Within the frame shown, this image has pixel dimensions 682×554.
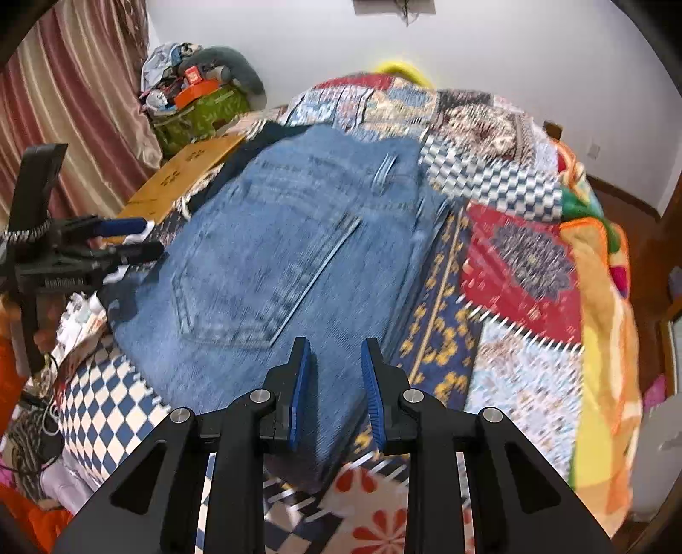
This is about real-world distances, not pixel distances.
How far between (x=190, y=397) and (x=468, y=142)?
19.50 inches

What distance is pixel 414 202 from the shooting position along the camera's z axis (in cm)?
20.5

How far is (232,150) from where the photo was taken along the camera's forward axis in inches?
28.22

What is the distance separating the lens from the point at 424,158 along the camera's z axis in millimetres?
349

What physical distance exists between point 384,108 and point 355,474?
0.67m

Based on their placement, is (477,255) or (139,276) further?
(477,255)

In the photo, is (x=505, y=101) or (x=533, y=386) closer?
(x=533, y=386)

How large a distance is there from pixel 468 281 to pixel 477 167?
24.5cm

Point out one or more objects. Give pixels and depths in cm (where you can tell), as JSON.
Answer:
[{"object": "curtain", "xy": [72, 107]}, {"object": "quilt", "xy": [520, 256], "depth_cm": 24.8}]

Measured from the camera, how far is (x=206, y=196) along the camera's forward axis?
422mm

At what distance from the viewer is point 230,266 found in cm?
16.4

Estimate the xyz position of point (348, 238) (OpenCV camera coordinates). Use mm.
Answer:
(9, -30, 175)

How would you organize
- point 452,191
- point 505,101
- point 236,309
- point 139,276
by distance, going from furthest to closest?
point 505,101 > point 452,191 > point 139,276 > point 236,309

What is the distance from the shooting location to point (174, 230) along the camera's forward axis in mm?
434

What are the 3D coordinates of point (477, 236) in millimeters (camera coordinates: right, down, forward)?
(159, -52, 260)

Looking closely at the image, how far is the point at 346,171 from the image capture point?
221 millimetres

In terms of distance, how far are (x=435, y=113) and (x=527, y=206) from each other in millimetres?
353

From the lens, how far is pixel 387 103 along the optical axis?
1.703 ft
